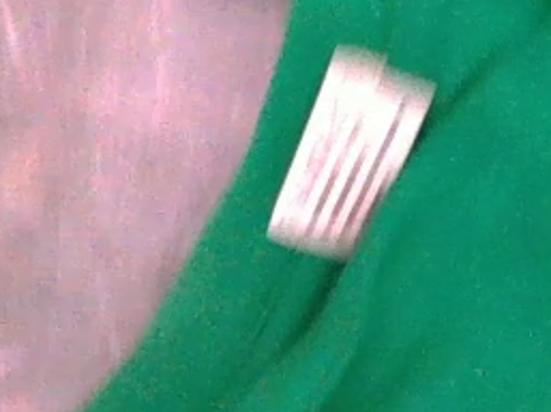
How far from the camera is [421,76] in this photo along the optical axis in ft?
0.512

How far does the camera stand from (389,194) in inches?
6.05

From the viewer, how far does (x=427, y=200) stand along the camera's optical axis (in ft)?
0.502

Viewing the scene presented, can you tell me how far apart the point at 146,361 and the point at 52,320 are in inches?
0.81

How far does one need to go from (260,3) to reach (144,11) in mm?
22

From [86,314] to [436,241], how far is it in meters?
0.068

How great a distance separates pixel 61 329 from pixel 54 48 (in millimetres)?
53

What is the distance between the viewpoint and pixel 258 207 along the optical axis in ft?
0.519

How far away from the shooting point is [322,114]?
15.7cm

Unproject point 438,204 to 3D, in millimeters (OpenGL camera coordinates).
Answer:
(30, 0, -153)

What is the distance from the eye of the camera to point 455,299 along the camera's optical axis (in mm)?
152

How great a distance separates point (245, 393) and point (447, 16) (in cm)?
7.8

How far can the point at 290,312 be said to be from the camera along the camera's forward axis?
157 millimetres

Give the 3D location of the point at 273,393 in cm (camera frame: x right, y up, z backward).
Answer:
(0.0, -3.5, -15.4)

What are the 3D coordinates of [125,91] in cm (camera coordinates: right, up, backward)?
(-2.8, 2.1, -16.6)

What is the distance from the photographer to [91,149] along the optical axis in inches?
6.56

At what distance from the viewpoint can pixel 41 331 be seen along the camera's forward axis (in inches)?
6.54

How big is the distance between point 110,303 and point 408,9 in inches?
3.08
